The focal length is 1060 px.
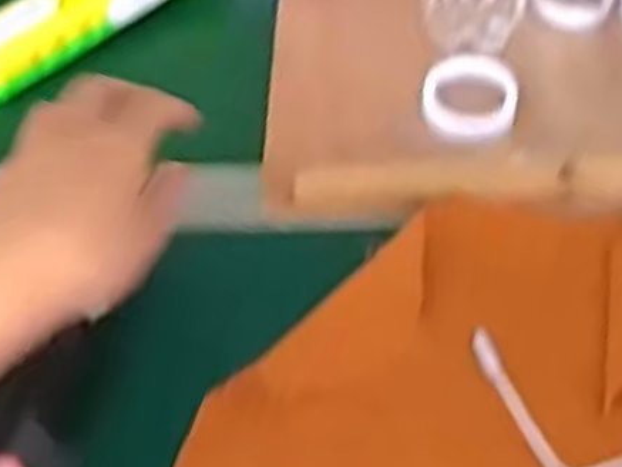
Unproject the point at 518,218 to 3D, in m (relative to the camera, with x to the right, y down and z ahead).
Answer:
(0.107, -0.007, 0.541)

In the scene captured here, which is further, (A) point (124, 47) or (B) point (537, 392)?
(A) point (124, 47)

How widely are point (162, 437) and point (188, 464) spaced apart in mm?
17

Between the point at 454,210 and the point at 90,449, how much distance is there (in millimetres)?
202

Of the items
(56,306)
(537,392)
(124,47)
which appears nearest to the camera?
(56,306)

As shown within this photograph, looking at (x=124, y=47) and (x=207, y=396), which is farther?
(x=124, y=47)

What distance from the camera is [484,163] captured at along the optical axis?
0.58 m

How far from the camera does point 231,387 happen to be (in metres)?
0.51

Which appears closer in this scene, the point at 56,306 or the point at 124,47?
the point at 56,306

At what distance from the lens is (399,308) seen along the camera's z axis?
0.52m

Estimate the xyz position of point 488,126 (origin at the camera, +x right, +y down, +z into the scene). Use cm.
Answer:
(10.0, -6.0, 59.0)

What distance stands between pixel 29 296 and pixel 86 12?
307mm

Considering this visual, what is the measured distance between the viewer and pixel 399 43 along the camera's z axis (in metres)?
0.63

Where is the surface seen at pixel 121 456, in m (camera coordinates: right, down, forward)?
(-0.081, 0.096, 0.492)

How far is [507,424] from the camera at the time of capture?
0.49 m

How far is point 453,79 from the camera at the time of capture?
1.951 ft

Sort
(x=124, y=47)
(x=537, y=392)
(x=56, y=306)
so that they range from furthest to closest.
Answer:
(x=124, y=47), (x=537, y=392), (x=56, y=306)

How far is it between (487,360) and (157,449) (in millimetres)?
153

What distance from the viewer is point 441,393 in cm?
50.0

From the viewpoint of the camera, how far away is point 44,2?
649 mm

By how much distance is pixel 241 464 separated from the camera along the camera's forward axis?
0.49 m

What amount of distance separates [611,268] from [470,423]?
0.353 feet

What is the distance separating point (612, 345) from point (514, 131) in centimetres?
14.7
